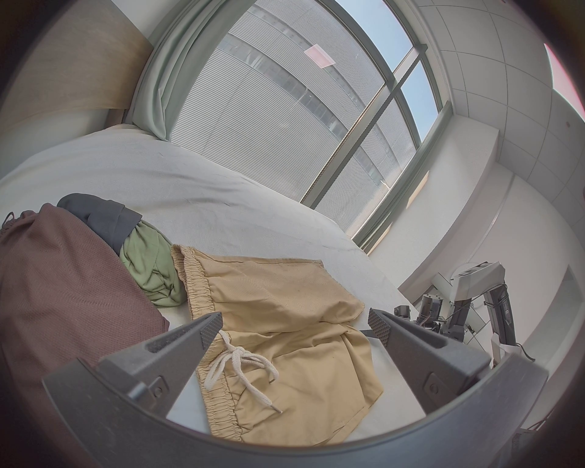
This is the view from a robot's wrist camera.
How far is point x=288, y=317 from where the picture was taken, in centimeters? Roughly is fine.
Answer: 22 centimeters
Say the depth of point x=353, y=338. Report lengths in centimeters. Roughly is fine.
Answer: 31 centimeters
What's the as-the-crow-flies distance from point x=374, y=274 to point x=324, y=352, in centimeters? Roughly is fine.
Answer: 81 centimeters
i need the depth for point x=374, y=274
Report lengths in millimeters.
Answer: 910 millimeters
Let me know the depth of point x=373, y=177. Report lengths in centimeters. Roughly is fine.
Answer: 170 centimeters
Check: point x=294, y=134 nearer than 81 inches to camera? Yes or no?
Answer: yes
